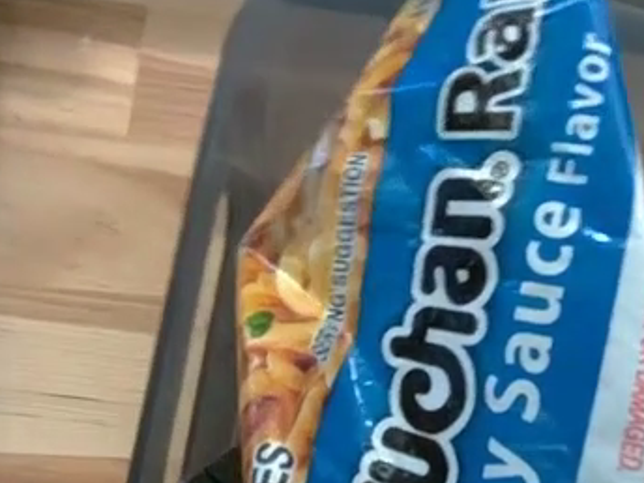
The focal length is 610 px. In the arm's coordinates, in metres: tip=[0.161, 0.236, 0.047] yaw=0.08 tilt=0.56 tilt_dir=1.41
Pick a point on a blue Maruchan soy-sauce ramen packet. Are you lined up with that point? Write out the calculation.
Blue Maruchan soy-sauce ramen packet: pixel (470, 306)
Going straight down, the gripper lands at: (418, 416)
Offset right in the picture ~ -0.007 m, after correcting for the viewing angle (in raw pixels, the point is right of the landing spot)
Offset up in the picture ~ 0.010 m
Picture right, in the arm's axes = (cos(yaw), sin(yaw)) = (cos(0.08), sin(0.08)) = (0.997, 0.080)
Picture up, in the arm's axes = (-sin(yaw), cos(yaw)) = (-0.080, 0.997)
Move = offset right * picture right + offset up * picture up = -0.007 * (0.997, 0.080) + 0.010 * (-0.080, 0.997) = (-0.008, 0.009) m
New position = tip + move = (0.161, 0.236) + (-0.008, 0.009) = (0.153, 0.245) m
Distance to move = sqrt((-0.008)**2 + 0.009**2) = 0.012 m
Lined up (within 0.02 m)? 0.012 < 0.02, so yes
